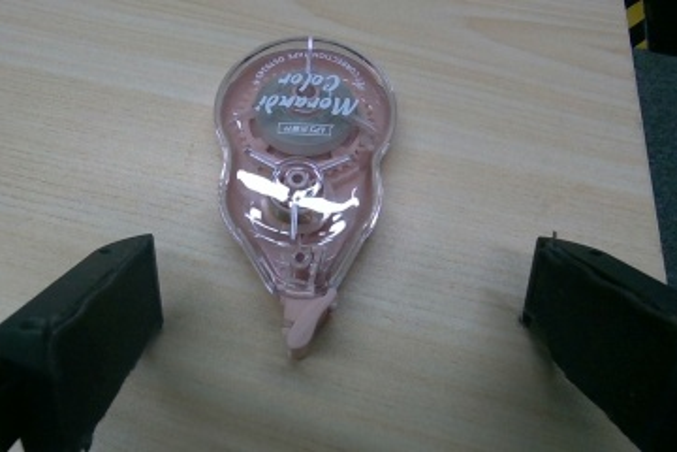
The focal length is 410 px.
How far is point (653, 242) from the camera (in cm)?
11.0
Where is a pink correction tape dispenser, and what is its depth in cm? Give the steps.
Position in the image: (305, 100)
Edge pixels: (220, 197), (380, 197)
Apparent span = 380 - 220 = 160 px
True span ≈ 4.2 cm
Depth = focal length × true span / apparent span = 410 × 4.2 / 160 = 10.8 cm
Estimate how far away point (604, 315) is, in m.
0.067
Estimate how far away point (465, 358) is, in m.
0.096
